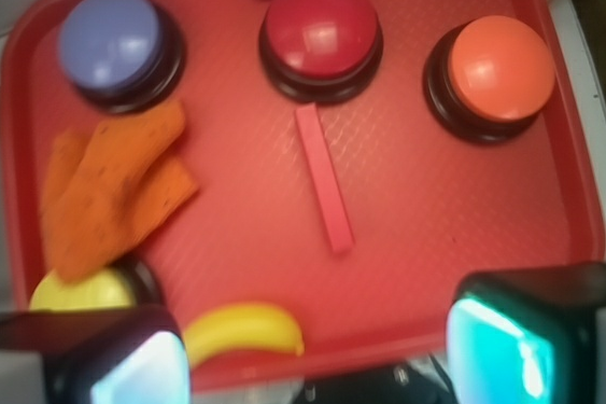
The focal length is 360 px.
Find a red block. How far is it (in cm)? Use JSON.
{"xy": [323, 177], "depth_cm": 24.5}
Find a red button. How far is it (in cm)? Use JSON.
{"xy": [321, 33], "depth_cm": 23.4}
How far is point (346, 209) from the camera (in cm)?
25.1
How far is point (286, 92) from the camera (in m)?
0.259
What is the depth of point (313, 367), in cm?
24.3
